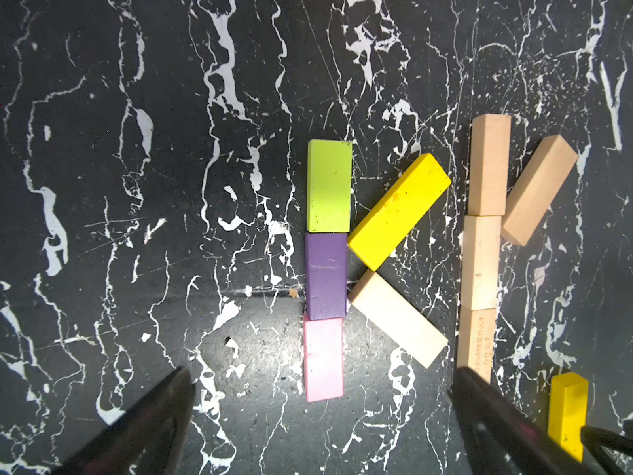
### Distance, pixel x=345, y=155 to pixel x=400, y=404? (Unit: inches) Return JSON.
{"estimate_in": 8.2}

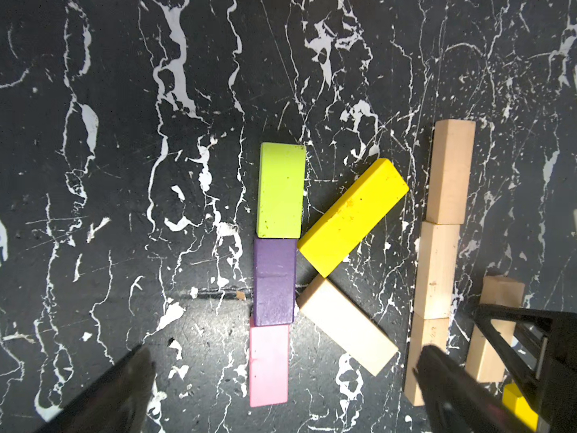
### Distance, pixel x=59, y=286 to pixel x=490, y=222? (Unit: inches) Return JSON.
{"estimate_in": 13.4}

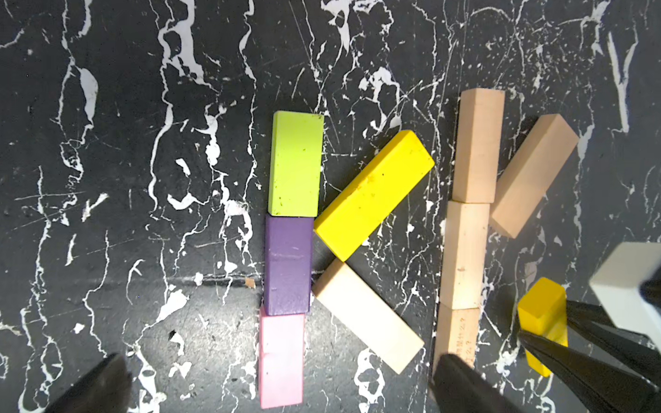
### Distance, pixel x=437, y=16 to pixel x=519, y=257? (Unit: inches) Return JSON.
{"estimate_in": 7.6}

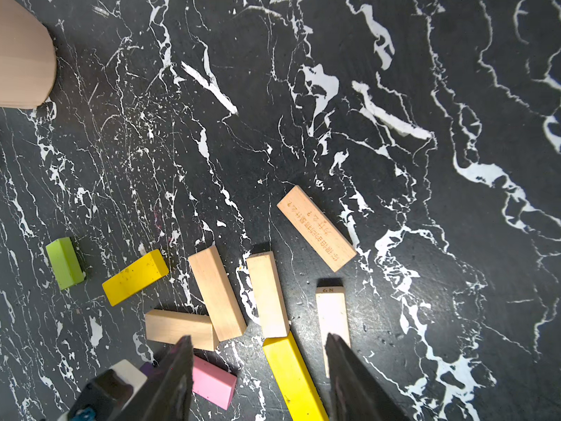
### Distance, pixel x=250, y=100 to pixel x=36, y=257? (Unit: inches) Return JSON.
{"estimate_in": 15.3}

